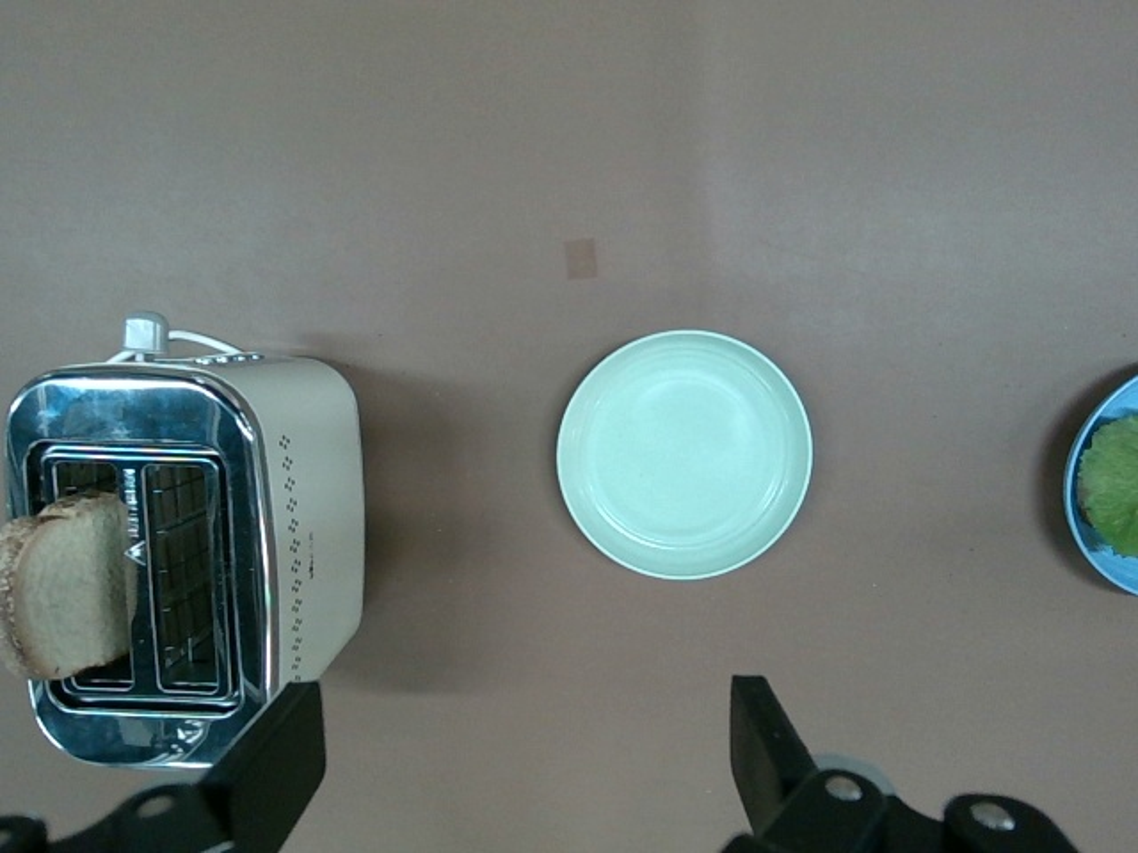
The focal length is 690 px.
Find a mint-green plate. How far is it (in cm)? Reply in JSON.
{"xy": [685, 452], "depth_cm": 55.6}
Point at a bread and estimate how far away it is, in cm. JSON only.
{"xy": [64, 569], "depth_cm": 38.0}
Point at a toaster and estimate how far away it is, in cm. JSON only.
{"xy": [226, 448], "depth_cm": 38.5}
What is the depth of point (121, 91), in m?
0.533
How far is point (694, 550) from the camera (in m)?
0.563
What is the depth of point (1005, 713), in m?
0.588
